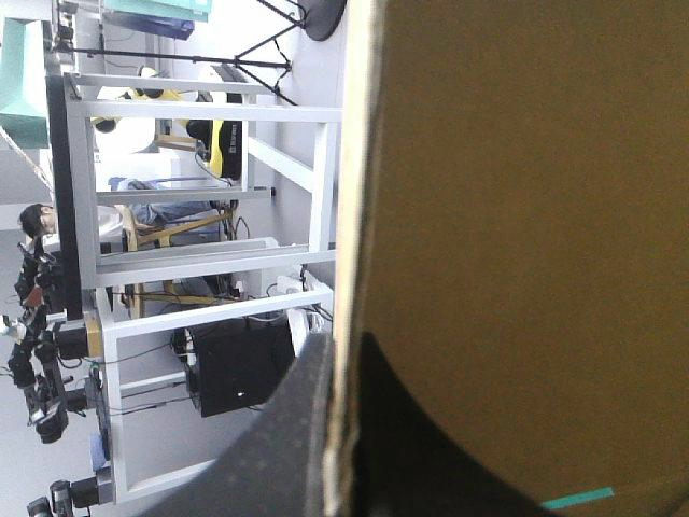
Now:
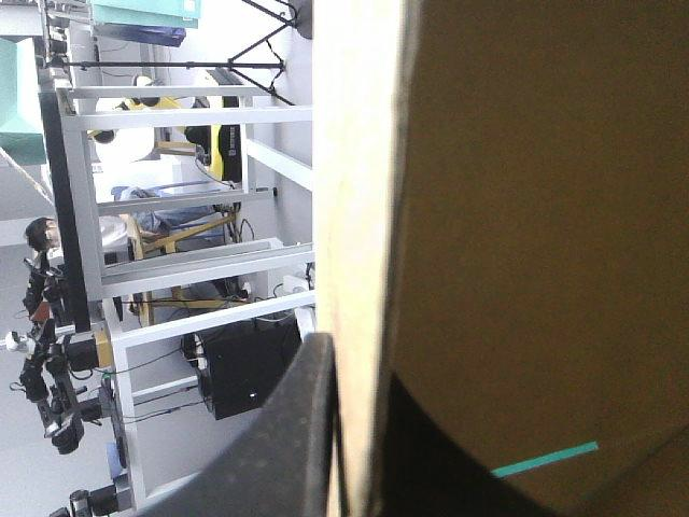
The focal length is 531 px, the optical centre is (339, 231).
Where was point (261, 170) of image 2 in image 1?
[260, 169]
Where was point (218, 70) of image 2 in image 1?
[223, 66]
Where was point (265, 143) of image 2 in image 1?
[266, 142]
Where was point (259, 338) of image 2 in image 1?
[250, 337]
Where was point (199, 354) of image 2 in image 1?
[189, 350]
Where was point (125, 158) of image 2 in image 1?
[124, 150]
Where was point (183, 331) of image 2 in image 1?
[175, 325]
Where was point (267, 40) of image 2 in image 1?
[275, 39]
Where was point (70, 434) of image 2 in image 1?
[55, 423]
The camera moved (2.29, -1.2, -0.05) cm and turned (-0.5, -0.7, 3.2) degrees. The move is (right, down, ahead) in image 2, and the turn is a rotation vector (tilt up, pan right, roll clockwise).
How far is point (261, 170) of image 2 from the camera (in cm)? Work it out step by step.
Match in image 1: (260, 169)
Lens distortion: small
Corrected for the turn = (260, 169) rotated by (0.5, 0.7, -3.2) degrees = (263, 169)
Disparity in x = 263 - 261 = 2 px, too small to triangulate
Depth: about 367.7 cm
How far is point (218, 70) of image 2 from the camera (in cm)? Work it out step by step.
Match in image 1: (223, 66)
Lens distortion: small
Corrected for the turn = (223, 66) rotated by (0.5, 0.7, -3.2) degrees = (220, 68)
Disparity in x = 220 - 218 = 2 px, too small to triangulate
Depth: about 355.4 cm
